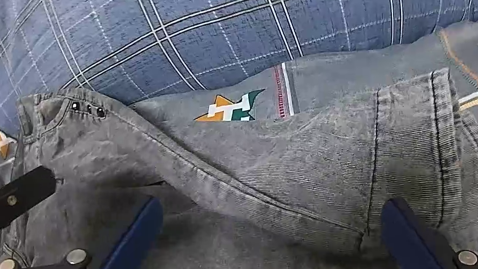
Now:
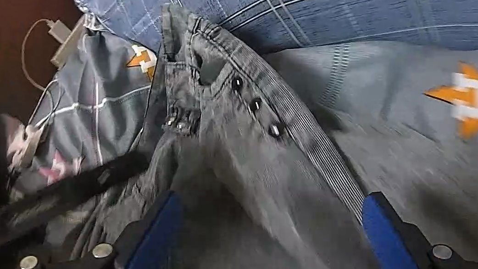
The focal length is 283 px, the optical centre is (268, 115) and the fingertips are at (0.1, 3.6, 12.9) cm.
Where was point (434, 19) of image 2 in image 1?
[191, 70]
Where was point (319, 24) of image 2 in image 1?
[113, 92]
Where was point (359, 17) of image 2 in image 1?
[138, 81]
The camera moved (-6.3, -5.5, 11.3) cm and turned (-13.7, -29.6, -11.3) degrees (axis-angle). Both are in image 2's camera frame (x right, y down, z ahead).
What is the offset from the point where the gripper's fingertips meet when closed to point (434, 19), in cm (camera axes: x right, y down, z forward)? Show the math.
In image 1: (191, 70)
Lens distortion: too large to triangulate
Depth by eye ≈ 26.0 cm
Right of the camera ≈ 18.4 cm
Down from the camera ≈ -10.6 cm
From the fingertips = (right, down, depth) − fingertips = (18.4, -10.6, 26.0) − (0.1, 3.6, 12.9) = (18.3, -14.2, 13.1) cm
Is that point where the fingertips would close? no
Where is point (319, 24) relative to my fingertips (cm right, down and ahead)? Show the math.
In image 1: (113, 92)
Lens distortion: too large to triangulate
Depth by eye ≈ 33.4 cm
Right of the camera ≈ 6.3 cm
Down from the camera ≈ -11.3 cm
From the fingertips = (right, down, depth) − fingertips = (6.3, -11.3, 33.4) − (0.1, 3.6, 12.9) = (6.2, -14.9, 20.5) cm
Is that point where the fingertips would close? no
